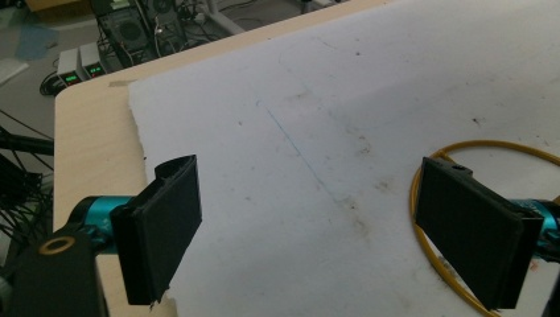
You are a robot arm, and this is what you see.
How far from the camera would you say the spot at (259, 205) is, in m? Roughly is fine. 0.24 m
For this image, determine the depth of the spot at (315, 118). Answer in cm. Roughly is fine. 30 cm
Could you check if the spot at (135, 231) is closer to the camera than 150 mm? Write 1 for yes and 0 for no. 1
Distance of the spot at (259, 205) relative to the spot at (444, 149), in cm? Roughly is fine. 17 cm
